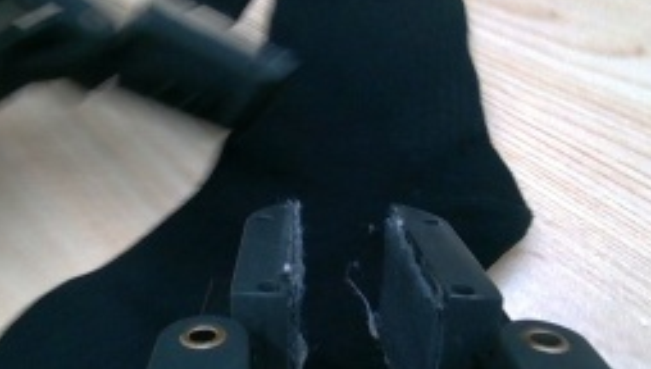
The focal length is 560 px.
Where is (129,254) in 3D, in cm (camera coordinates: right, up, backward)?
(-5.7, -2.1, -15.8)

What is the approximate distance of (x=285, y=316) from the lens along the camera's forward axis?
7.2 centimetres

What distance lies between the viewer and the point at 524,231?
15.5 cm

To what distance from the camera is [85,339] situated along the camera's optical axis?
0.127 metres

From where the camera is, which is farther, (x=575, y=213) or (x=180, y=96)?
(x=575, y=213)

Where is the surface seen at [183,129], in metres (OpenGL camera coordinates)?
(-0.049, 0.019, -0.191)

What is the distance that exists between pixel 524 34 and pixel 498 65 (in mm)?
20

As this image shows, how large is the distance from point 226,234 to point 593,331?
0.100m

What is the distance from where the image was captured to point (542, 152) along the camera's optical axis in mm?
176

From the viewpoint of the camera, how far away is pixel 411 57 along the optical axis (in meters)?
0.200

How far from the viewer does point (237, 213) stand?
6.46 inches

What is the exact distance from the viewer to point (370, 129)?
0.179 m

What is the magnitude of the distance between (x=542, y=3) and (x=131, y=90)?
6.50 inches

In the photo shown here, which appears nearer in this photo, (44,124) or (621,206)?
(621,206)

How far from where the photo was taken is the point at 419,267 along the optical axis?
0.081 m

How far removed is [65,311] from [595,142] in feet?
0.533

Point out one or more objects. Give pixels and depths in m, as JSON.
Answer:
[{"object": "sock", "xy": [383, 80], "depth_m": 0.193}]

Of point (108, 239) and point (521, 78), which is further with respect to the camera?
point (521, 78)
